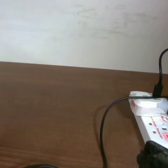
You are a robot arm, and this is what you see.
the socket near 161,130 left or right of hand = right
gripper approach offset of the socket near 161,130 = 17.8 centimetres
